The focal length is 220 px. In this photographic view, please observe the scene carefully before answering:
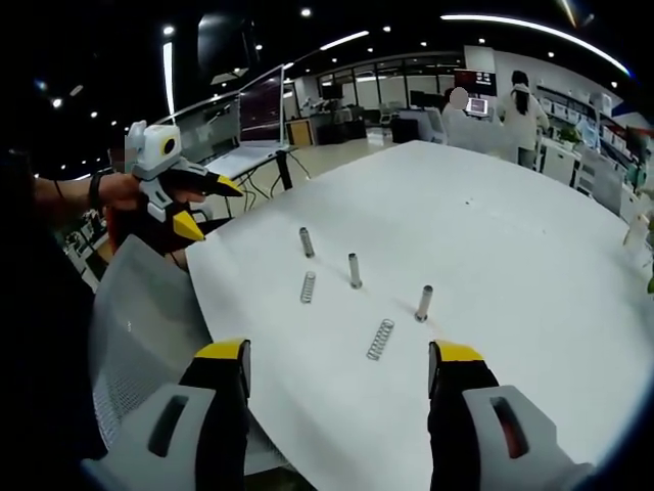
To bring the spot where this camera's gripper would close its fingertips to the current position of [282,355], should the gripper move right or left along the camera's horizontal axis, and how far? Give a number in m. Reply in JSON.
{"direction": "left", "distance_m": 0.070}

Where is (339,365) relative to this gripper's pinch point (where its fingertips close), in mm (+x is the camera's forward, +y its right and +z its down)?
(102, 2, 73)

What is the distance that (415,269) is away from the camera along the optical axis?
1.066 feet

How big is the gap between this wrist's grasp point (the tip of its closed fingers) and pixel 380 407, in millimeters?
124

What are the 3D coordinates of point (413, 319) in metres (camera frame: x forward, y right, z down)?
(0.258, 0.101, 0.090)

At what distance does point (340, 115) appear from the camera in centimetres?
460.2

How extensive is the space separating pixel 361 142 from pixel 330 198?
4557 millimetres

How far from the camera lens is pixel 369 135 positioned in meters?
4.785

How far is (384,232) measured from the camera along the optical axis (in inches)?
16.20

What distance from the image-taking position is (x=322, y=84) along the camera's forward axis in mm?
4708

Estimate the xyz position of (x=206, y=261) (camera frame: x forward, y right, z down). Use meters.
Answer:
(0.438, -0.295, 0.026)

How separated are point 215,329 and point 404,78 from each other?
21.155 ft

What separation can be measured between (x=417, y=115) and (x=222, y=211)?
4.135 metres

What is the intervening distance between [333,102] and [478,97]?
3.543 m

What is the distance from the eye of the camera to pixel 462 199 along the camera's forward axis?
0.471 metres

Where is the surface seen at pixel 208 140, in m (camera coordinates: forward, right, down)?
(4.601, -3.406, -2.955)

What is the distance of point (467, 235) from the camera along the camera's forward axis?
0.365 m

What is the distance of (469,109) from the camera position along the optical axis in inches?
87.79

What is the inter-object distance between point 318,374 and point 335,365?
0.076 ft

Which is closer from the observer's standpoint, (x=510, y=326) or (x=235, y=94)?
(x=510, y=326)

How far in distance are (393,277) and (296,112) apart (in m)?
6.022

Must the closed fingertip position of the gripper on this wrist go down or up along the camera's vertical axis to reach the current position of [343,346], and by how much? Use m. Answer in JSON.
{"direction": "down", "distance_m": 0.056}

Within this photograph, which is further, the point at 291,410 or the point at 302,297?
the point at 302,297

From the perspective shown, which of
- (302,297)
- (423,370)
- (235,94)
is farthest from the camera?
(235,94)

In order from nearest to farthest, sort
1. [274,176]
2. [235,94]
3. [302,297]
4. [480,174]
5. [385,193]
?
[302,297] < [385,193] < [480,174] < [274,176] < [235,94]

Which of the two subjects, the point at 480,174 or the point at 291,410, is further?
the point at 480,174

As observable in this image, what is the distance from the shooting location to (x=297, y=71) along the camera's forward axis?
4.451 metres
